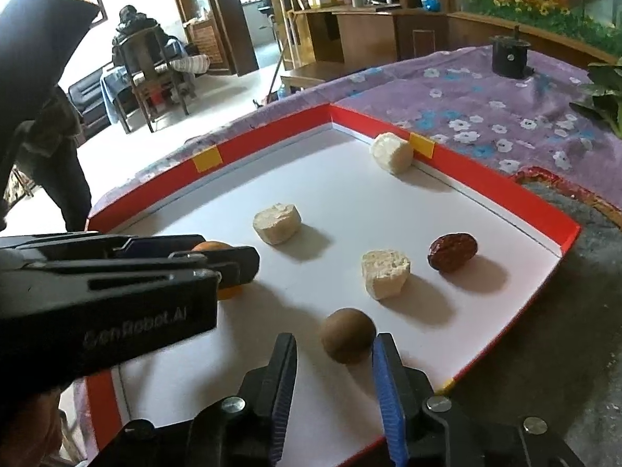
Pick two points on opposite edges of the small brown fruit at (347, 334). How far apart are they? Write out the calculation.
True span: about 2.4 cm
Opposite edges: (332, 359), (361, 311)
Apparent span = sqrt((361 - 332)^2 + (359 - 311)^2) = 56 px
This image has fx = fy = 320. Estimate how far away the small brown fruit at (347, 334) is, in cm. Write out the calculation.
Depth = focal length * true span / apparent span = 320 * 2.4 / 56 = 13.7 cm
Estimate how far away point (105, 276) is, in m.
0.072
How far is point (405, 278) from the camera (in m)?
0.156
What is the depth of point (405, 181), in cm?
23.1
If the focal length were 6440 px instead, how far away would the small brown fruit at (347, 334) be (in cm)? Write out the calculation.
Depth = focal length * true span / apparent span = 6440 * 2.4 / 56 = 276.0 cm
